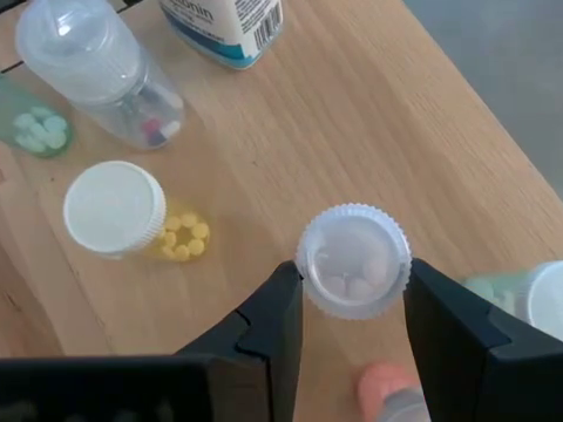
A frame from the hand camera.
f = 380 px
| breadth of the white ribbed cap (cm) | 3 |
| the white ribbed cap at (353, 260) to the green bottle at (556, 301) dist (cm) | 6 |
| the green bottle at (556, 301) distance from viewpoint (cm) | 10 |
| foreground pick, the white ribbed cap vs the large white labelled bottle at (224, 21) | white ribbed cap |
